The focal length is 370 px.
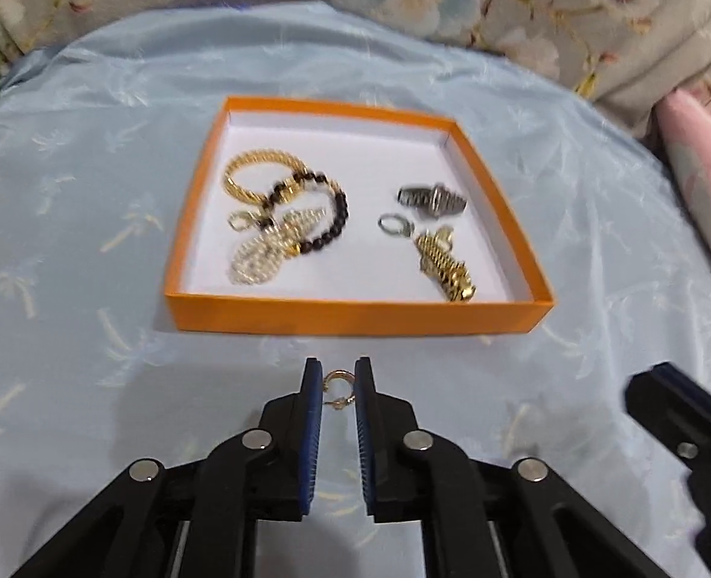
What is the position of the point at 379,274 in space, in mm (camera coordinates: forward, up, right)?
(221, 9, 14)

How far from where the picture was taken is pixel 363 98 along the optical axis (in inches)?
13.56

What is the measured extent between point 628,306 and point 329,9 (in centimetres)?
44.5

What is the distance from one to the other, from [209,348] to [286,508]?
118mm

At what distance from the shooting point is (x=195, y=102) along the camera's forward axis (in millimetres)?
310

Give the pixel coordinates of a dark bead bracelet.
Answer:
(332,218)

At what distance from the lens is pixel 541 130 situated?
367mm

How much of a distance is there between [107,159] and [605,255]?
446mm

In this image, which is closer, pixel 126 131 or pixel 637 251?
pixel 126 131

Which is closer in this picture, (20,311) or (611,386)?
(20,311)

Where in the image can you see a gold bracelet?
[257,170]

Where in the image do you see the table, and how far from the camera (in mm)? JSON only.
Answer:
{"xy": [37, 254], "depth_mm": 173}

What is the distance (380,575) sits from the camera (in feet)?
0.392

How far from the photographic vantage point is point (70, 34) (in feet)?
0.973

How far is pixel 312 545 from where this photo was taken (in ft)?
0.405

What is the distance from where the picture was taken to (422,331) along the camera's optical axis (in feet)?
0.632

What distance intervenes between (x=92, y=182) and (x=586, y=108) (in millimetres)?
668

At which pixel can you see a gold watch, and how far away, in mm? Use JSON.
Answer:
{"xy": [447, 272], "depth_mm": 219}

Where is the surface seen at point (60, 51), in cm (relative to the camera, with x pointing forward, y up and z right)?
(30.3, 32.0, -39.9)

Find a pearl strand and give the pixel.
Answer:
(266, 254)

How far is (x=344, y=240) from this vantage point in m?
0.231

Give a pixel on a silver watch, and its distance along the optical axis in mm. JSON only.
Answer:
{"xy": [432, 198], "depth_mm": 249}
